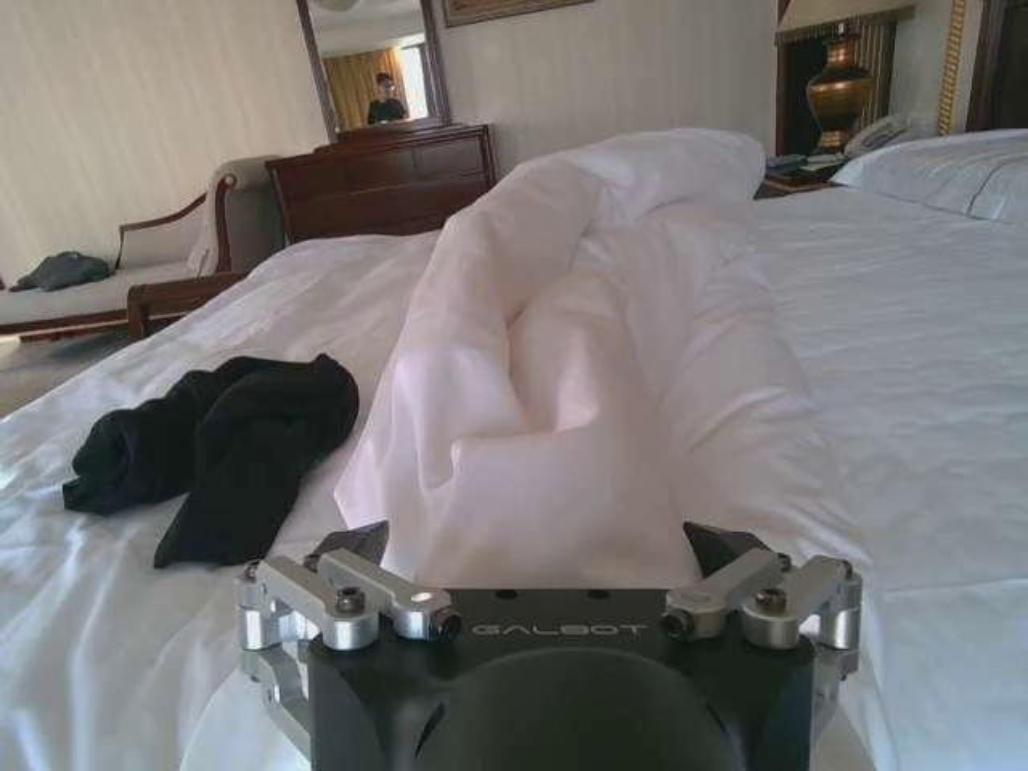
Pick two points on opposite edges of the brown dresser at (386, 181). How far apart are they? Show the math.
Actual span ≈ 112.9 cm
Edges: (276, 189), (494, 174)
Span in the image = sqrt((494 - 276)^2 + (189 - 174)^2) = 219 px
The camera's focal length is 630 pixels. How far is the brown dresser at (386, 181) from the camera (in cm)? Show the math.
Depth = focal length * actual span / span in the image = 630 * 112.9 / 219 = 324.8 cm
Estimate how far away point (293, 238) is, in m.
3.34
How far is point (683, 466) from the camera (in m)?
0.45
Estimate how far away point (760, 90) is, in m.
3.39
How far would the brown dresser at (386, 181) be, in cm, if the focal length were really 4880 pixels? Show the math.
Depth = focal length * actual span / span in the image = 4880 * 112.9 / 219 = 2515.8 cm
